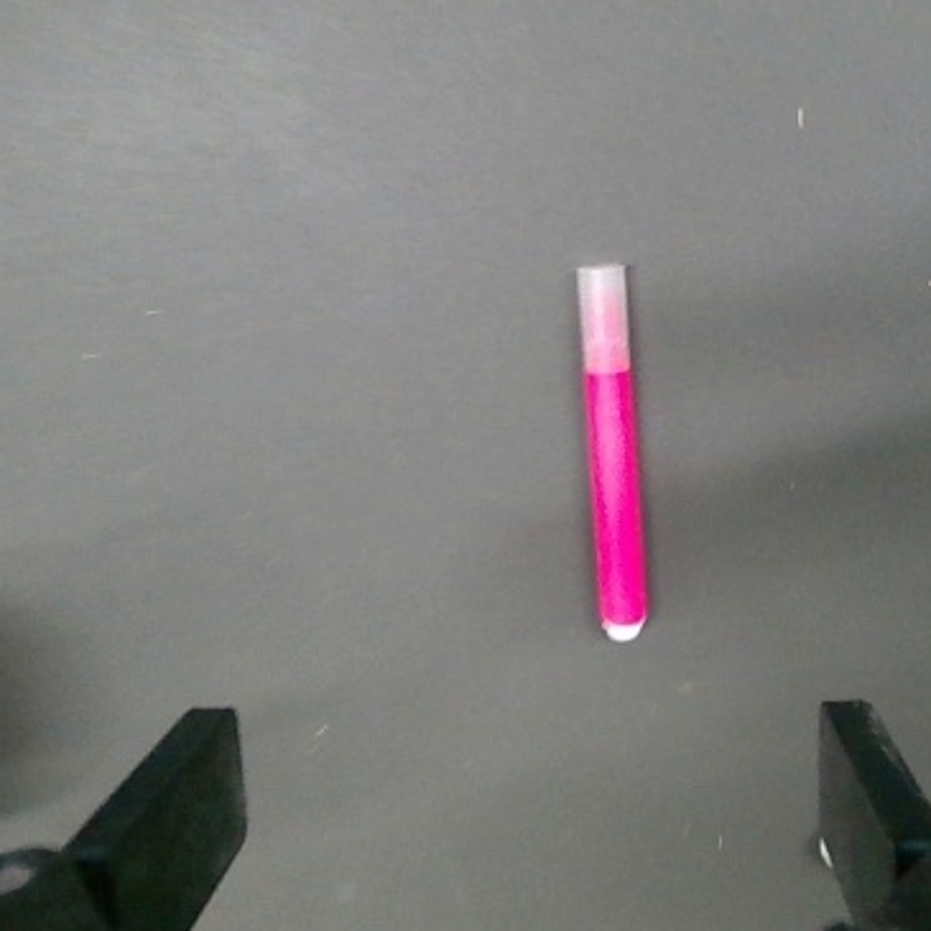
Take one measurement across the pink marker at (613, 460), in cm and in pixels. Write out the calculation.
Real size ≈ 13.6 cm
Edge pixels: (600, 266), (626, 642)
Size in pixels = sqrt((626 - 600)^2 + (642 - 266)^2) = 377 px
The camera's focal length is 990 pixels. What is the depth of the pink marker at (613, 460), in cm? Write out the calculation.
Depth = focal length * real size / size in pixels = 990 * 13.6 / 377 = 35.7 cm
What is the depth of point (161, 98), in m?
0.326
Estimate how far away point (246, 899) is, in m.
0.387
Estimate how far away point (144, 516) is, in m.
0.354
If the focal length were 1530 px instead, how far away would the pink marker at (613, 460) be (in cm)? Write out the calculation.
Depth = focal length * real size / size in pixels = 1530 * 13.6 / 377 = 55.2 cm
